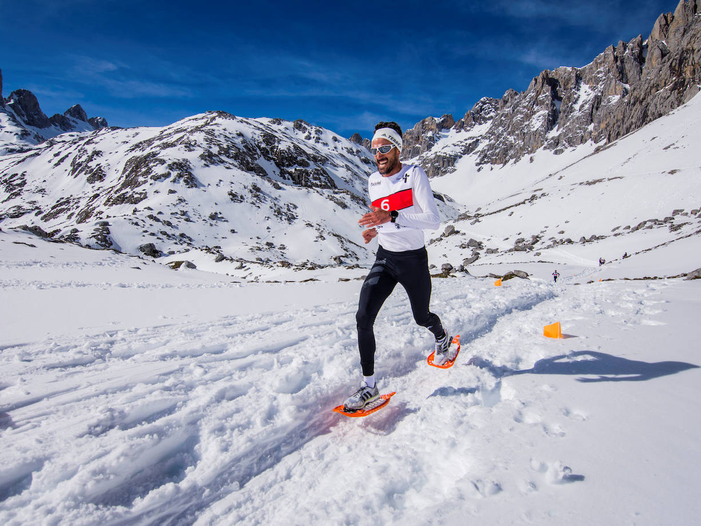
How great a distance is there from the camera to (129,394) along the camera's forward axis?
10.5 ft

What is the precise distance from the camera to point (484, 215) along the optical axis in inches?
2749

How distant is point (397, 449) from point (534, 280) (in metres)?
12.4

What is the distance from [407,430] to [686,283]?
11.1 meters

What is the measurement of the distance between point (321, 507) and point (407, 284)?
2.27 metres

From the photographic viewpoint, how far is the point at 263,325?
592cm

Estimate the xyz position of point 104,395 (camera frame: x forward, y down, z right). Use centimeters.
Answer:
(319, 121, -224)

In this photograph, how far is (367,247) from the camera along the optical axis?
69362 mm

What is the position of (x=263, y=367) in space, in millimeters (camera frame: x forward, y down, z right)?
(4082, 1218, -1010)

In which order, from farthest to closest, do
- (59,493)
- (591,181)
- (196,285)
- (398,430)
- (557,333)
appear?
(591,181), (196,285), (557,333), (398,430), (59,493)

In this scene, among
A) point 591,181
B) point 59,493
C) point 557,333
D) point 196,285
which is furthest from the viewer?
point 591,181

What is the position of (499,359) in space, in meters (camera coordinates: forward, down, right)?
(4.40, 1.22, 1.89)

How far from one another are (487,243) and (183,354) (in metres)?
52.7

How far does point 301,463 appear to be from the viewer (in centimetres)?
271

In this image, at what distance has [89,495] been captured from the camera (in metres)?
2.12

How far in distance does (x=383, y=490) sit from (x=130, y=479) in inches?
66.0

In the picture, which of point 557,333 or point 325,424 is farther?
point 557,333

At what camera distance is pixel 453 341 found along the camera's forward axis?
14.9 ft

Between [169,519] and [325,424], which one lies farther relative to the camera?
[325,424]

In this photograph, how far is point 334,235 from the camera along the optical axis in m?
67.9

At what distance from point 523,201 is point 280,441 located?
76.7m

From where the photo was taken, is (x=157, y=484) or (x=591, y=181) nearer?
(x=157, y=484)

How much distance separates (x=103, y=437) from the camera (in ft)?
8.32
